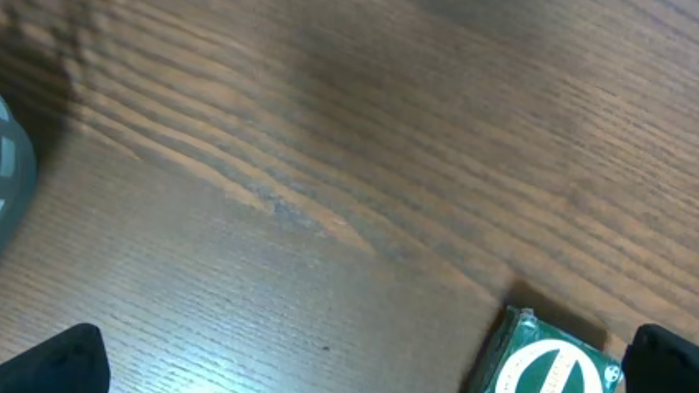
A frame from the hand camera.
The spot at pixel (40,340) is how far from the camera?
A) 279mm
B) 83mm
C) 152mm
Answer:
A) 279mm
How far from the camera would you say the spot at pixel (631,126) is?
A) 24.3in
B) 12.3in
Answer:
B) 12.3in
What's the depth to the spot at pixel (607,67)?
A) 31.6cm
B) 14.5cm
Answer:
A) 31.6cm
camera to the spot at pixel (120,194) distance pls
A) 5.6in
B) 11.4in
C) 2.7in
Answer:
B) 11.4in
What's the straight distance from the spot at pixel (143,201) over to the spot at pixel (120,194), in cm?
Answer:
1.3cm.
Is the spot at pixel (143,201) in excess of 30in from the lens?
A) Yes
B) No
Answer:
B) No
